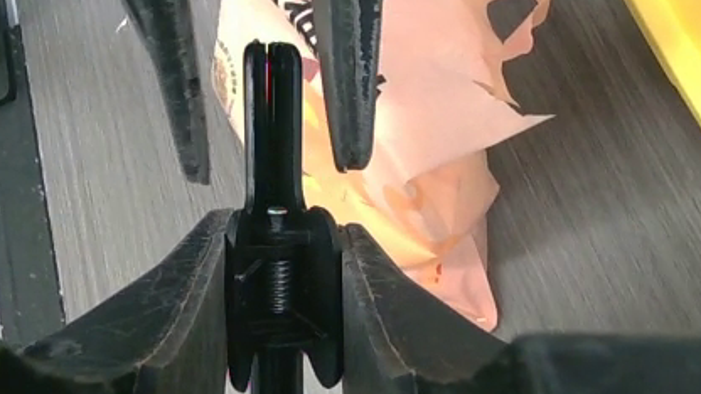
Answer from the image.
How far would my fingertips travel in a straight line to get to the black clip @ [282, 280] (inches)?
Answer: 0.6 inches.
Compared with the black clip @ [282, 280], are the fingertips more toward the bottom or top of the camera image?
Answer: Top.
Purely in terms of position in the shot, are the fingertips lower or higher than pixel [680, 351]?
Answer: Higher.
